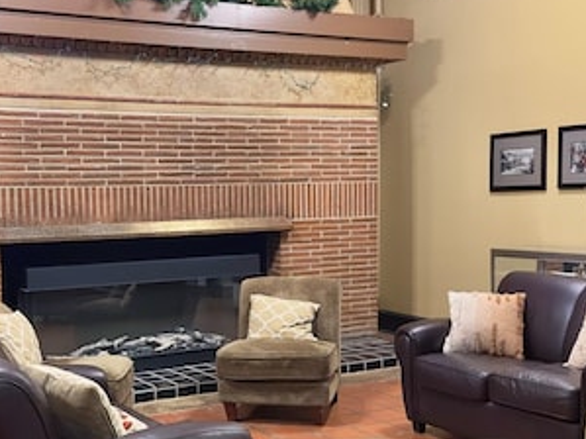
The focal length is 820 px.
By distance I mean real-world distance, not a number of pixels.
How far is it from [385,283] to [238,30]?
2979mm

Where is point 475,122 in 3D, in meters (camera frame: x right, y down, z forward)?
(1.47, -0.79, 6.90)

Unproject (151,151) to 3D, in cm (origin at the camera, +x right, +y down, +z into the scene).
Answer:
(-101, -48, 581)

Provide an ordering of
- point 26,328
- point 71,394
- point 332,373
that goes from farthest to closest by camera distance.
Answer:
point 332,373
point 26,328
point 71,394

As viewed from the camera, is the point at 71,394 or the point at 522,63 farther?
the point at 522,63

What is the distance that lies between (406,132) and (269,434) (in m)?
3.68

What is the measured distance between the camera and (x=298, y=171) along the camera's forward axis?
6446mm

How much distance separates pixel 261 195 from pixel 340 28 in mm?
1377

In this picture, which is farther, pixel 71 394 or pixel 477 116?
pixel 477 116

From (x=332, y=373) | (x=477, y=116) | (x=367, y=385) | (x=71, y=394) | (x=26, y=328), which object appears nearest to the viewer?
(x=71, y=394)

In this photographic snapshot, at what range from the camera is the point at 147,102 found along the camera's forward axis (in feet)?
18.9

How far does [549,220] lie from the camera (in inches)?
251

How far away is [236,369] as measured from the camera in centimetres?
479

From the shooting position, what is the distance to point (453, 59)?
7041 mm

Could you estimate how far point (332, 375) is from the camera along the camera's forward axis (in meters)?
4.84

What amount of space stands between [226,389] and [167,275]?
134 cm

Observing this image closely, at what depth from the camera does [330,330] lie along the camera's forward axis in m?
5.19

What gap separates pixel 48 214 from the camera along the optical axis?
5.40m

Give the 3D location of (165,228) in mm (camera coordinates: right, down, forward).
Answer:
(-907, 64, 5755)

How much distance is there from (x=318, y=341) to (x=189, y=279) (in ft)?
4.74

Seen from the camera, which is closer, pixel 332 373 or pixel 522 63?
pixel 332 373

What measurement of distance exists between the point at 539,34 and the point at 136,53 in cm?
302

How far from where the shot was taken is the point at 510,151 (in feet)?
21.8
